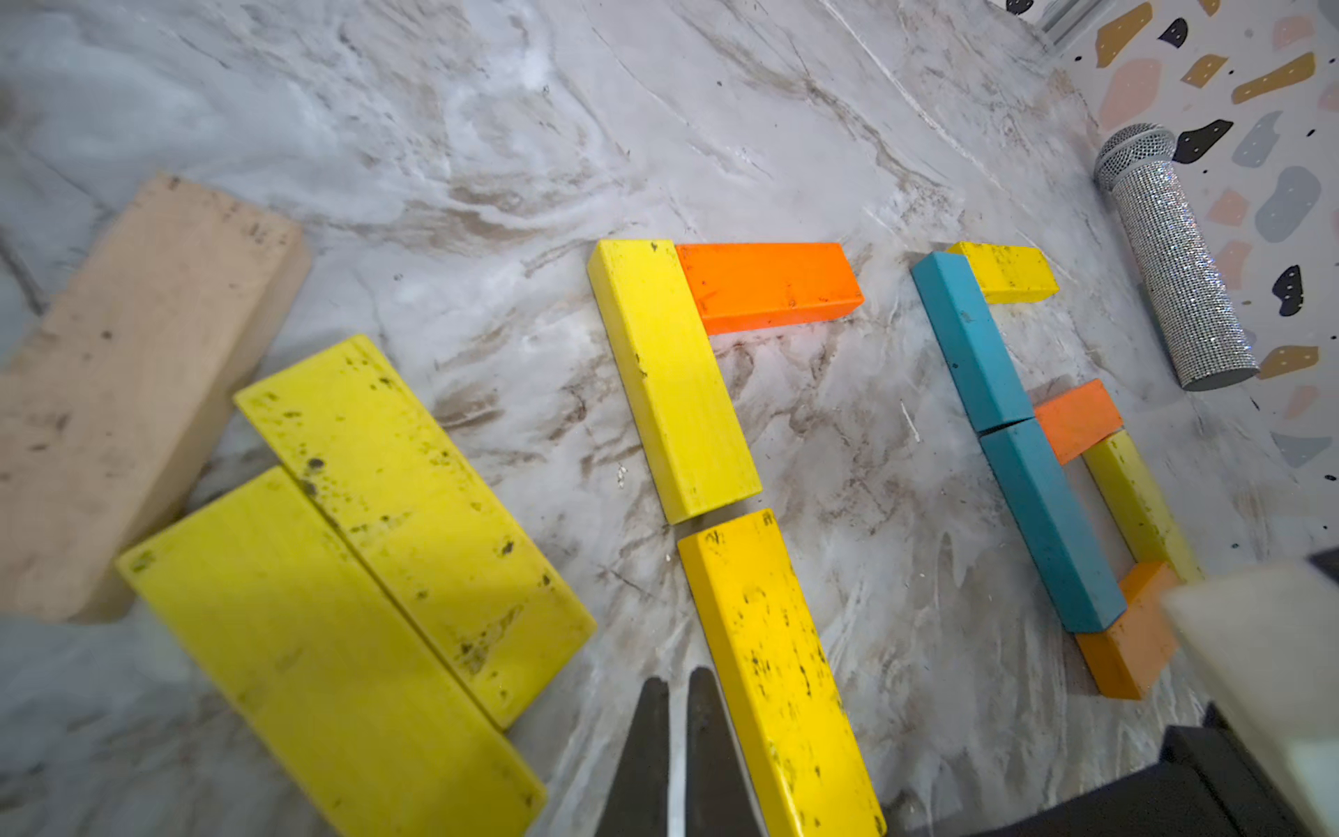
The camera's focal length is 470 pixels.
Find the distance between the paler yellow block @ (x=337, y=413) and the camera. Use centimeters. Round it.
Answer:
About 11 cm.
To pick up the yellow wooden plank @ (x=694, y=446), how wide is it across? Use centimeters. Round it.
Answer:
Just about 3 cm.
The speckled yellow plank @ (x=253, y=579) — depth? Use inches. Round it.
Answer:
Estimated at 4 in.
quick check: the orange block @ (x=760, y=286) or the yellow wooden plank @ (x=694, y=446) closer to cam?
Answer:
The yellow wooden plank, it seems.
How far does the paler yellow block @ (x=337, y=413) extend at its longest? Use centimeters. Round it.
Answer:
Best guess, 9 cm.
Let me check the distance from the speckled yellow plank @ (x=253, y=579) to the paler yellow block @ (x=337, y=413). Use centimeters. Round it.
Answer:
About 4 cm apart.
